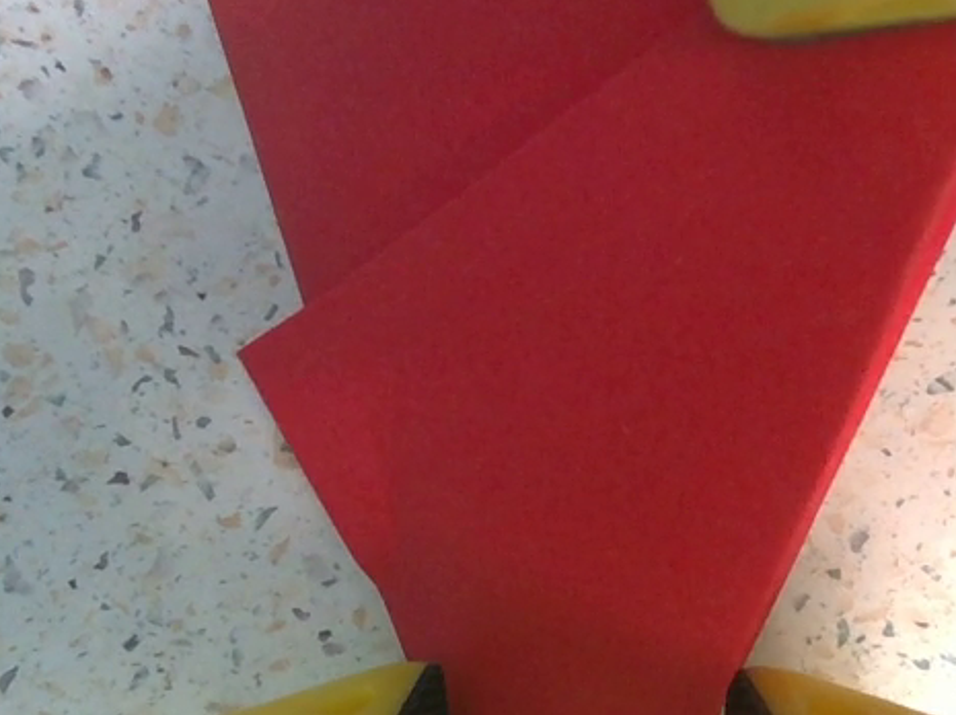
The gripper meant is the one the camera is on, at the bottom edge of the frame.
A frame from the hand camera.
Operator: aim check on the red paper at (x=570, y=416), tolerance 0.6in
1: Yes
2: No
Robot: 2
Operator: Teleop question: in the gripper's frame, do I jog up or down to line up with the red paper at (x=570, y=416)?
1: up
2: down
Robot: 1
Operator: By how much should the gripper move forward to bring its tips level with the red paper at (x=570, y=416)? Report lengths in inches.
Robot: 0.6in
